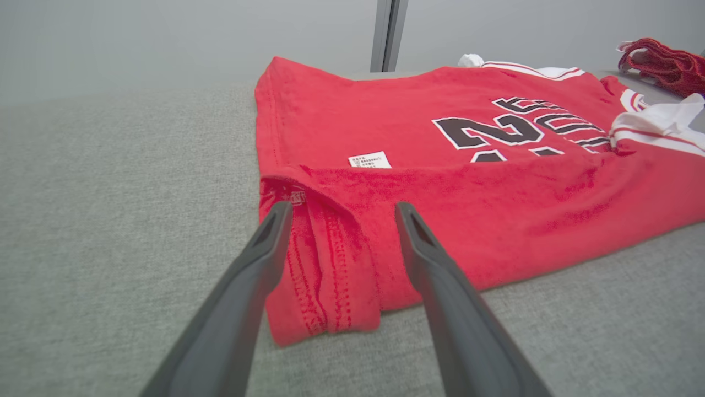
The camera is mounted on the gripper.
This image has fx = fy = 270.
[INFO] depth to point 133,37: 0.485 meters
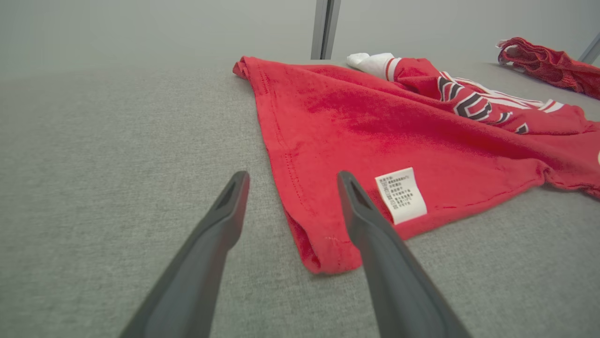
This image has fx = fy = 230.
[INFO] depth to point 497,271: 0.136 meters
